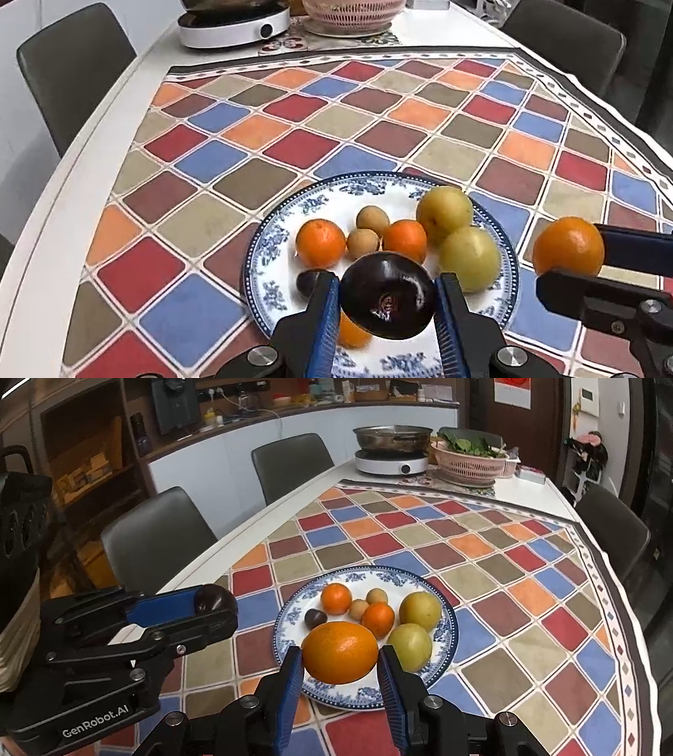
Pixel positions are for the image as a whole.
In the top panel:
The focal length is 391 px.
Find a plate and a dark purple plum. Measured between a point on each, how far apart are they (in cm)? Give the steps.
Plate: pixel (263, 293), depth ≈ 27.2 cm
Dark purple plum: pixel (387, 297), depth ≈ 10.9 cm
Offset in the image plane ≈ 10.3 cm
Depth offset = 27.2 − 10.9 = 16.3 cm
Distance = √(offset in the image plane² + depth offset²) = √(10.3² + 16.3²) = 19.3 cm
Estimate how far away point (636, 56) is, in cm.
139.8
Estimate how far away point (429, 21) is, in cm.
92.9
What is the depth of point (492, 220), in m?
0.342
